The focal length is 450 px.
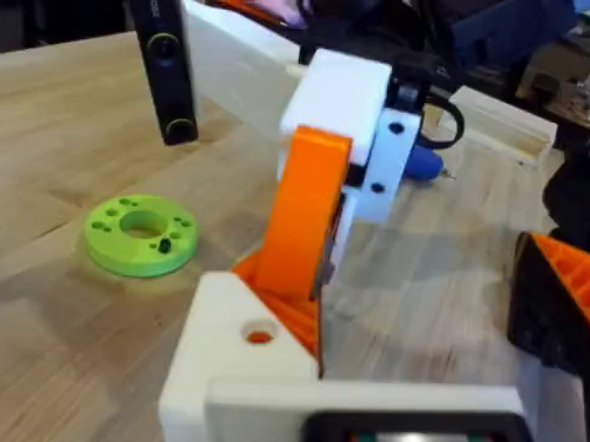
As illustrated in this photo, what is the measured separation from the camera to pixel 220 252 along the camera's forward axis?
0.407 m

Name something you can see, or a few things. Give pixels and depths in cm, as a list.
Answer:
- lime-green disc (141, 233): 39.6 cm
- blue screwdriver (424, 160): 57.6 cm
- empty white holder (486, 128): 77.0 cm

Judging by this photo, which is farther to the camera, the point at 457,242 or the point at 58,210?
the point at 457,242

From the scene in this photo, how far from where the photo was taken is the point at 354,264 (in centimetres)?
43.5

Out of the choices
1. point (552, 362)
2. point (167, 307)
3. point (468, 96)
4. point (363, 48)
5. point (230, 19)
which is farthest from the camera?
point (468, 96)

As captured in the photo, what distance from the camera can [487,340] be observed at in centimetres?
39.1

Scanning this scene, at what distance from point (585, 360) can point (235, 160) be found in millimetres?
458

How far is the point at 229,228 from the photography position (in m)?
0.434

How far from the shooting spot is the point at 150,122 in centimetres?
56.4

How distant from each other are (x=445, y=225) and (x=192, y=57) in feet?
1.178

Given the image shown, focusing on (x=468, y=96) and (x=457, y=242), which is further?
(x=468, y=96)

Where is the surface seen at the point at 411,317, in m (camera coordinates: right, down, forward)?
(0.104, 0.086, 0.395)

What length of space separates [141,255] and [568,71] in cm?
167.7

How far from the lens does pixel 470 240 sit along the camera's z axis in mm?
516

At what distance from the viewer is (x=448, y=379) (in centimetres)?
34.8

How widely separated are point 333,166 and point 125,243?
0.279 metres

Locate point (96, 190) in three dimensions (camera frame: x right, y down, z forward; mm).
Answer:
(-188, -29, 435)

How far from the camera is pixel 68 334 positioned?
0.309 m
